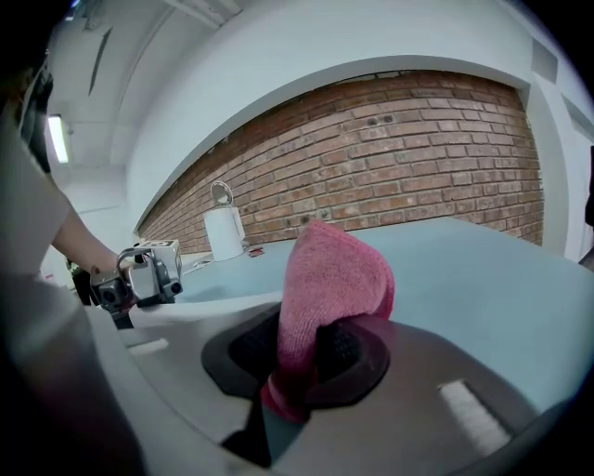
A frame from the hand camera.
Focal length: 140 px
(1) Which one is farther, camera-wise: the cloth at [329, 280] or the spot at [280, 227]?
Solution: The spot at [280, 227].
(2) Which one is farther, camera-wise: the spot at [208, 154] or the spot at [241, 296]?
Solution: The spot at [208, 154].
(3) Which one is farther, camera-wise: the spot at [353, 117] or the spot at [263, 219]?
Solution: The spot at [263, 219].
